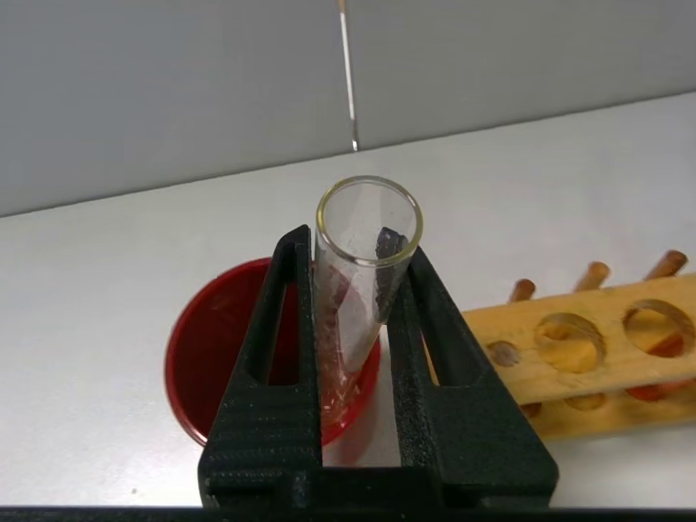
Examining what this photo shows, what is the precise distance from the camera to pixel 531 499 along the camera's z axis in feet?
0.222

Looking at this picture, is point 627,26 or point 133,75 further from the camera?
point 627,26

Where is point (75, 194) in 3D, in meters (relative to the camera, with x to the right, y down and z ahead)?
(-0.217, -0.053, 0.352)

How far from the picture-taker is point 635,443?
0.756 feet

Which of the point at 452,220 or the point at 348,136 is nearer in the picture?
the point at 452,220

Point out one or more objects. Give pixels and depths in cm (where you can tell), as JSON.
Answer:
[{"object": "dark red cup", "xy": [207, 349], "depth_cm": 19.5}, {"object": "clear test tube", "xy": [364, 289]}]

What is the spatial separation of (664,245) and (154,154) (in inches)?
13.29

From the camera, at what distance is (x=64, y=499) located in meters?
0.229

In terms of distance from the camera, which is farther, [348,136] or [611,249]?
[348,136]

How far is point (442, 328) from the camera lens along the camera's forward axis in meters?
0.100

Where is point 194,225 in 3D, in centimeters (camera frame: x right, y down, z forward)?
(-11.2, -2.6, 33.2)

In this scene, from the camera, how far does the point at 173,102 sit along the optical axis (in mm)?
298

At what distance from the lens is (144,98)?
0.292 metres

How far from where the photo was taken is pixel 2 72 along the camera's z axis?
26.1 centimetres

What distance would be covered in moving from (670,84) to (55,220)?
0.472m

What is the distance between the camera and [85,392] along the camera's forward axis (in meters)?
0.264

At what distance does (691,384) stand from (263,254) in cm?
23.9

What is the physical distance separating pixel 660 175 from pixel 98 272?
15.16 inches
